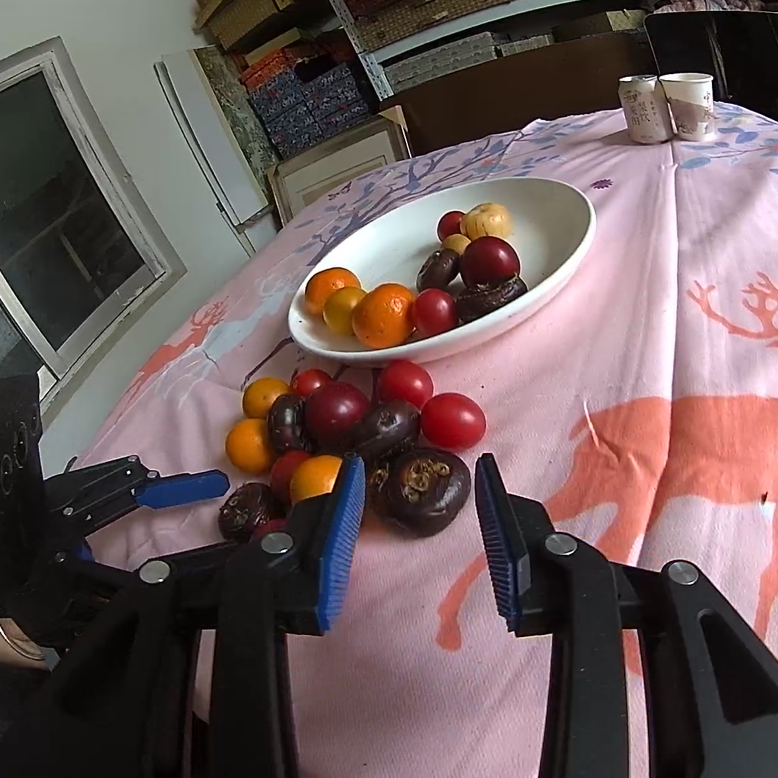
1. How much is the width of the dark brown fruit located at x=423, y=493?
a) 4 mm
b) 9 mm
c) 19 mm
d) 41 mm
d)
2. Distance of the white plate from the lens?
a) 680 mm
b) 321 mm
b)
